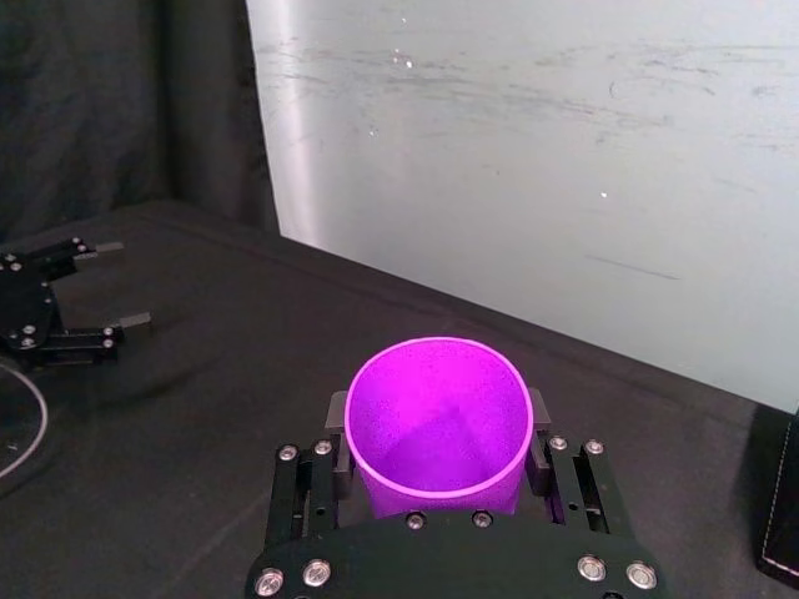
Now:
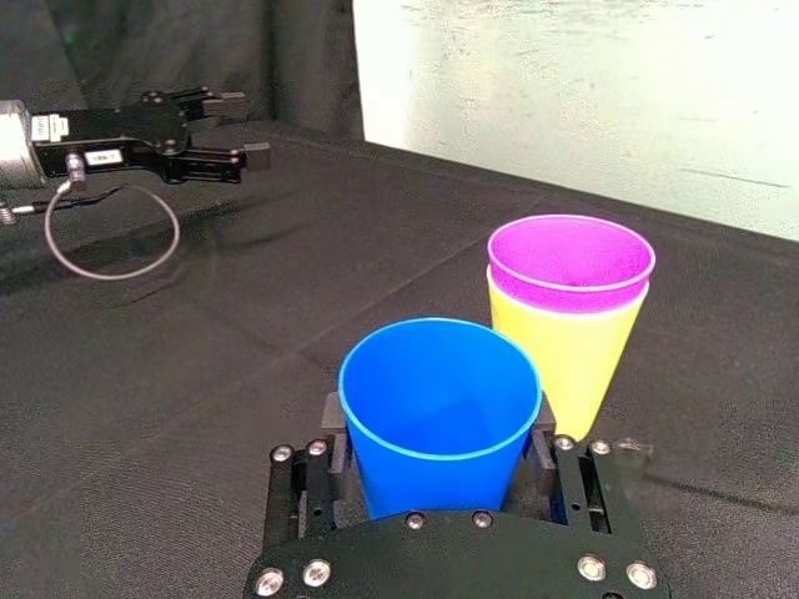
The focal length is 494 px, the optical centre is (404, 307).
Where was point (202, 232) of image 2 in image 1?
[81, 383]
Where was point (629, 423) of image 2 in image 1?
out of view
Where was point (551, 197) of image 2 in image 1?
[460, 319]
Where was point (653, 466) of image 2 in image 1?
out of view
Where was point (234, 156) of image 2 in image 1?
[107, 337]
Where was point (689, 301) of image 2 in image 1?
hidden
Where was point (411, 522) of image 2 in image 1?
on the gripper
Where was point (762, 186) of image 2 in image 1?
[655, 276]
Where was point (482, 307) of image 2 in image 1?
hidden
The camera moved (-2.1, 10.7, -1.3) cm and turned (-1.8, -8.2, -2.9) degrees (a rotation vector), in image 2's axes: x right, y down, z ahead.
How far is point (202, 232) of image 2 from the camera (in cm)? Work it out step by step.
Same point in image 1: (81, 383)
Lens distortion: small
Without the rotation = (81, 383) rotated by (1.8, 8.2, 2.9) degrees = (172, 349)
Shift in y = 349 - 232 = 117 px
Pixels from centre = 349 - 307 = 42 px
Depth = (focal length * move down - pixels from centre * move ahead) / shift = (494 * 10.7 - 42 * (-1.3)) / 117 = (5285.8 - (-54.6)) / 117 = 5340.4 / 117 = 45.6 cm
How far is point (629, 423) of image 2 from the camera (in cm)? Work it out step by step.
Same point in image 1: out of view, so can't triangulate
Depth: about 23.7 cm
